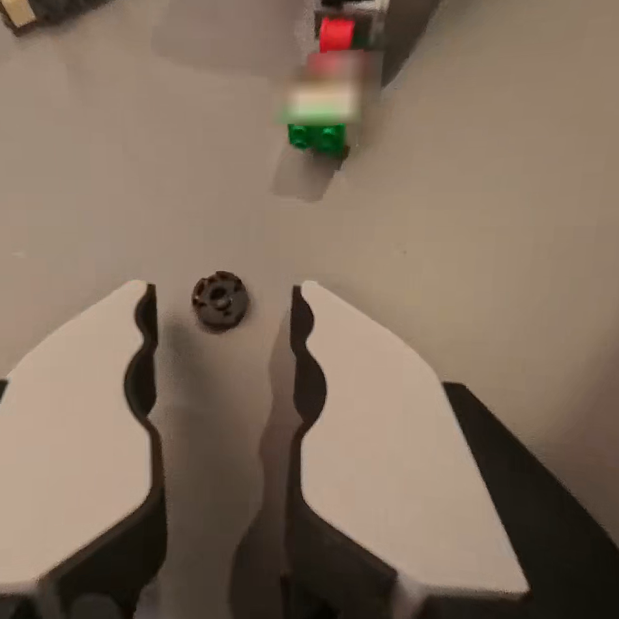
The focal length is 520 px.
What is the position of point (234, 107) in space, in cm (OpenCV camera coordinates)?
(-2.7, -6.7, 17.3)

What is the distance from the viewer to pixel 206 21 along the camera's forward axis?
0.605ft

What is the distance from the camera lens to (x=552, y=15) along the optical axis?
0.188m

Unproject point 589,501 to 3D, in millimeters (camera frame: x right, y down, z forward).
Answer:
(66, 47, 141)

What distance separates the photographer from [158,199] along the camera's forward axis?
0.162 m

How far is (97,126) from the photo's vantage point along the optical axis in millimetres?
170

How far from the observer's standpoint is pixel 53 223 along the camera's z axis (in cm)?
15.8

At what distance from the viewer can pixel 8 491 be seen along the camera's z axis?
66mm

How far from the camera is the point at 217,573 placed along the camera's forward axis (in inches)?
5.08

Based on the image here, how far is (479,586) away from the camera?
6.6cm

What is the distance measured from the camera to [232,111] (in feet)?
0.568
